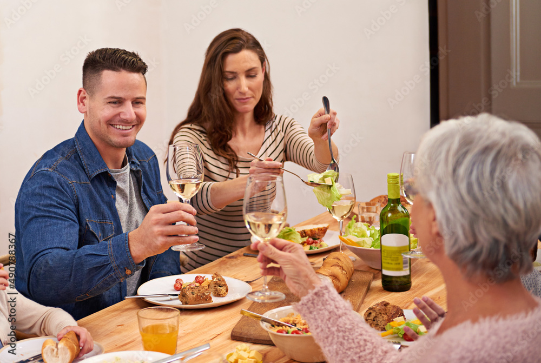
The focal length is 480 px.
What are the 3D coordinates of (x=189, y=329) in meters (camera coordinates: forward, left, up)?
(1.20, 0.20, -0.37)

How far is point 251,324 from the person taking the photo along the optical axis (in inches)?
45.4

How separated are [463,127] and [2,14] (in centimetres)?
271

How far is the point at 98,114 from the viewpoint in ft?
5.57

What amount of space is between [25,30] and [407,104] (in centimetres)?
255

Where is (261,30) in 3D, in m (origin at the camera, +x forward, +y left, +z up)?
(3.87, 0.08, 1.21)

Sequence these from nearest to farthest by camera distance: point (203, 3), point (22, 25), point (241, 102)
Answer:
point (241, 102) → point (22, 25) → point (203, 3)

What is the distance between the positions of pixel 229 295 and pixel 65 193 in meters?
0.62

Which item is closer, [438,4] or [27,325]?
[27,325]

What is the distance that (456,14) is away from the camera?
3.24 metres

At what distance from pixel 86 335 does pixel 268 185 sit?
1.70ft

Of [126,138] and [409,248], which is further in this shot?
[126,138]

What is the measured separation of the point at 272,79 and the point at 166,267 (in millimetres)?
2338

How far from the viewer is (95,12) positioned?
333cm

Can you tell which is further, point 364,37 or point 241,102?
point 364,37

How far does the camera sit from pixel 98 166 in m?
1.67

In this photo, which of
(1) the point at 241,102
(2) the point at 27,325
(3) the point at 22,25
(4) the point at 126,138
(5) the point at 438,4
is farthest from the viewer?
(5) the point at 438,4

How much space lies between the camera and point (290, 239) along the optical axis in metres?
1.78

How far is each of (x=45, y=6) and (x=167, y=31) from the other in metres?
1.33

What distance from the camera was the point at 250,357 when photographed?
3.25ft

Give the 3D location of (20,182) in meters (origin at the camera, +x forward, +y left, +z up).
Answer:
(2.82, 1.47, 0.00)

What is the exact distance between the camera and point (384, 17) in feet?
11.5

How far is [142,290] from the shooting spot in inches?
55.3
